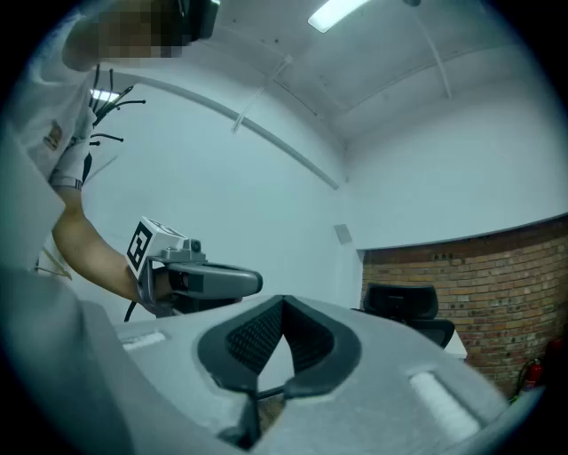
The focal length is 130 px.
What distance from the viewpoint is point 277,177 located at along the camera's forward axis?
1.13 metres

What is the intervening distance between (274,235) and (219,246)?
41.0 centimetres

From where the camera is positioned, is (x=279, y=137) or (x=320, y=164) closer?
(x=279, y=137)

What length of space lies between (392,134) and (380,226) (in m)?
1.33

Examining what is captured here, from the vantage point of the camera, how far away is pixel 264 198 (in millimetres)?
1018

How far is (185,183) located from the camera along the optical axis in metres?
0.70

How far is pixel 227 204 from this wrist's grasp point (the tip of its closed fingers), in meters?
0.86

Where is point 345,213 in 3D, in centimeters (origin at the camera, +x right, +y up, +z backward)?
(73.1, 17.1, -155.2)

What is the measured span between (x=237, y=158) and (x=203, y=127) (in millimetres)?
381

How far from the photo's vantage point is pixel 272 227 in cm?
102.6

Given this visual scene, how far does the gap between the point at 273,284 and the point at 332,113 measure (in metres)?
2.43

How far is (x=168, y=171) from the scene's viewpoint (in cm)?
64.8

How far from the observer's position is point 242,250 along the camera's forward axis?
0.86 meters

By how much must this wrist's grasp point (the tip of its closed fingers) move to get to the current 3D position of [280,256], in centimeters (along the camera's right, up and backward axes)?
(-3.8, -16.9, -91.6)

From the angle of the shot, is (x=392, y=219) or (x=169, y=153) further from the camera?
(x=392, y=219)

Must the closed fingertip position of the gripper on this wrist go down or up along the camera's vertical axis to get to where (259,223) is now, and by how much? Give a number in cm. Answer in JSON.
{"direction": "up", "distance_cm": 8.4}

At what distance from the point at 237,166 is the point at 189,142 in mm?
398

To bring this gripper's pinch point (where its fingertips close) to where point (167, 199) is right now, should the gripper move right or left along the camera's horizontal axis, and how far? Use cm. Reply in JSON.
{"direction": "left", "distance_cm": 69.9}

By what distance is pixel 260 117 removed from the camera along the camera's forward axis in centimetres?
105.8

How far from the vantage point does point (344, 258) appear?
1445mm

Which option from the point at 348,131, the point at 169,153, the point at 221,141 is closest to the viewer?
the point at 169,153

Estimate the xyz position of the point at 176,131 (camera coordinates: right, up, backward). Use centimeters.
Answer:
(-78.8, 68.8, -67.7)

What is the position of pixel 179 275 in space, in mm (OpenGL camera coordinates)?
(-106, -47, -109)

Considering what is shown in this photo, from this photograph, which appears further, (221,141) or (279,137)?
(279,137)

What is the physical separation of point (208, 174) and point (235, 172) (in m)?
0.20

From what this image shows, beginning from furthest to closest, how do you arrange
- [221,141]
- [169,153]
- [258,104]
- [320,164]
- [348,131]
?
[348,131], [320,164], [258,104], [221,141], [169,153]

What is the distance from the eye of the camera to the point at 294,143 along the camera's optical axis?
1256 mm
